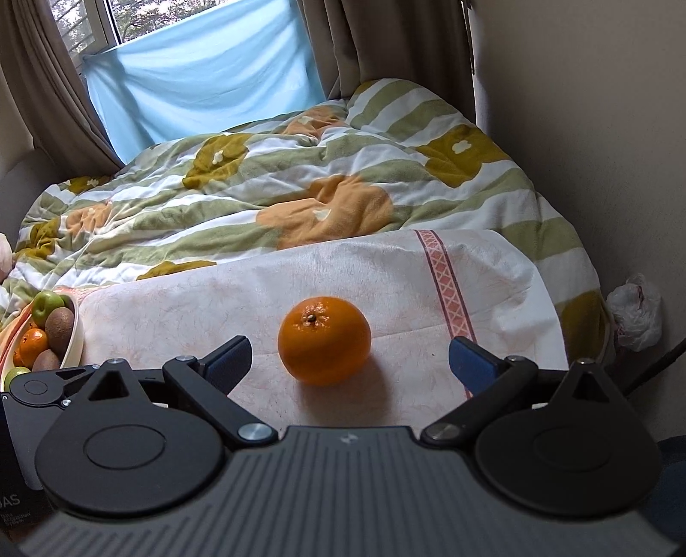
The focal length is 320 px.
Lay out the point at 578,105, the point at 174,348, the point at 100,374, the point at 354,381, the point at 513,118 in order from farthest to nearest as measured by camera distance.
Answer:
1. the point at 513,118
2. the point at 578,105
3. the point at 174,348
4. the point at 354,381
5. the point at 100,374

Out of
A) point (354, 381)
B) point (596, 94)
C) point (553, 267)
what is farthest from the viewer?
point (596, 94)

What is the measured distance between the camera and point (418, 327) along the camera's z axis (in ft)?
0.754

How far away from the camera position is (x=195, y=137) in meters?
0.980

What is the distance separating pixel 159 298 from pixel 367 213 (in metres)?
0.416

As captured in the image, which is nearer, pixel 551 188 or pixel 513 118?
pixel 551 188

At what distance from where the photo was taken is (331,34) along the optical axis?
88.9 cm

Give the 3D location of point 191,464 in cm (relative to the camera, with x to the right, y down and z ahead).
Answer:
(-2.7, 3.5, 4.3)

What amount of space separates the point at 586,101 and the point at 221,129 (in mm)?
1444

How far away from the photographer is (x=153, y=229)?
2.470ft

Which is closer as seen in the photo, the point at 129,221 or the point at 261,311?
the point at 261,311

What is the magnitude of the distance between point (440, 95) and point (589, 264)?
1.006 meters

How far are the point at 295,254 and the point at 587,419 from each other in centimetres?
28.8

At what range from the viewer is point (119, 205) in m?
0.890

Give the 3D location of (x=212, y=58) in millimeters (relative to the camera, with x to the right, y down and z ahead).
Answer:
(-601, -919, 1124)

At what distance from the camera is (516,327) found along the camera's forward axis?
7.71 inches

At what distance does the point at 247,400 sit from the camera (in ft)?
0.694

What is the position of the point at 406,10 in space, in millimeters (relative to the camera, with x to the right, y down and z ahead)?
(218, -923, 875)

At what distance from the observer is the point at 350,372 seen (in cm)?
19.8

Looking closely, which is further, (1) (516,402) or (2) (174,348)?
(2) (174,348)

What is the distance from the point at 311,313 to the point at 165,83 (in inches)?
60.97

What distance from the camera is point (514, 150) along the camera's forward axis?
3.112 feet

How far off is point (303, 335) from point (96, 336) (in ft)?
0.929
